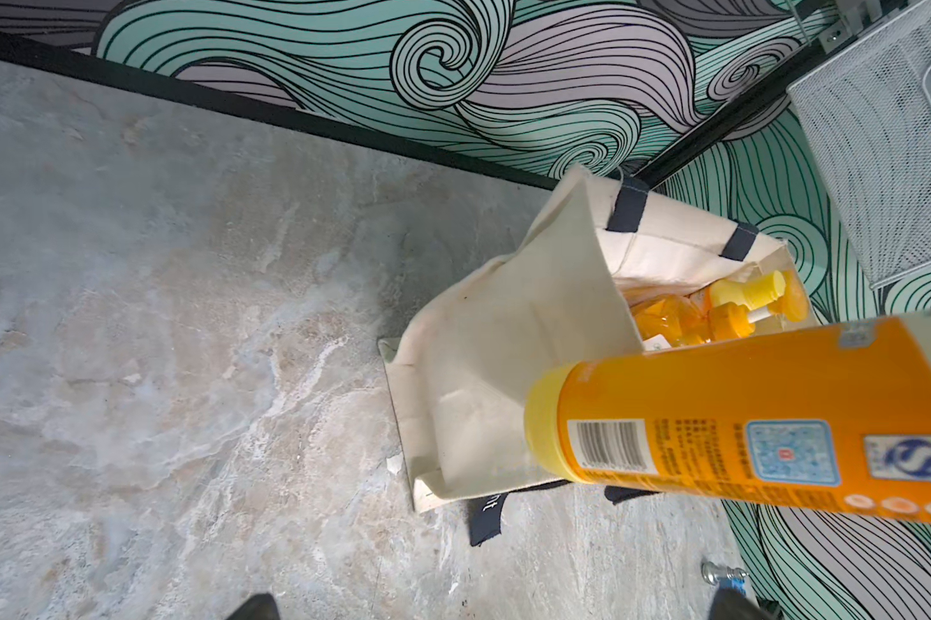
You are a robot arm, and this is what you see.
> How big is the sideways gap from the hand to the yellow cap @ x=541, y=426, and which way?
Right by 0.8 in
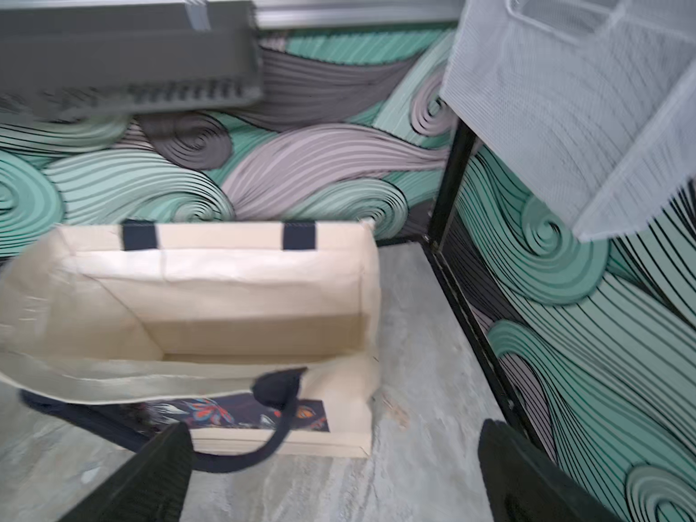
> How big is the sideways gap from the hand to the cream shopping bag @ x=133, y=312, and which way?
Left by 9.9 in
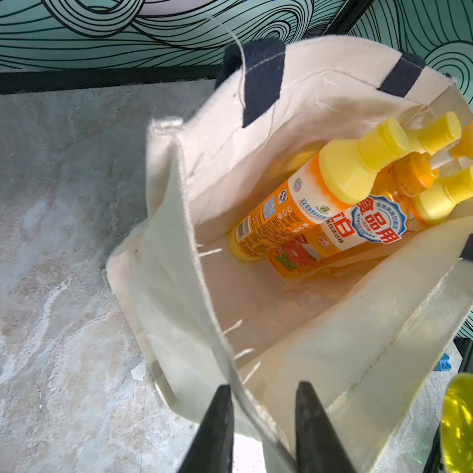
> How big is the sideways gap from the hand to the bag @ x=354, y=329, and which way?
Right by 2.4 in
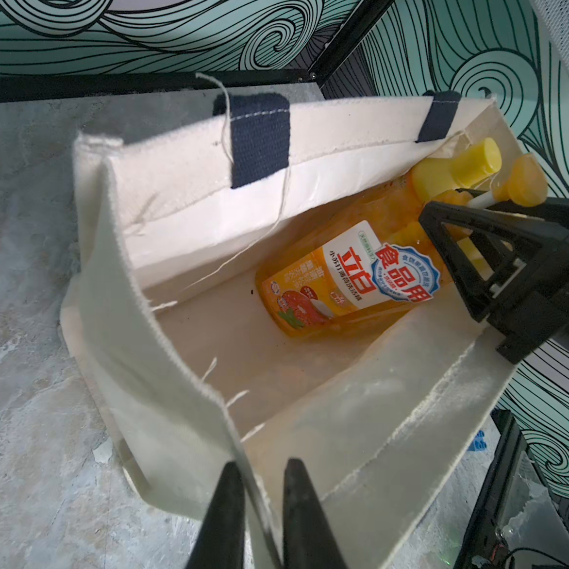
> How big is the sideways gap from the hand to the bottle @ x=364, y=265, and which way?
Right by 3.4 in
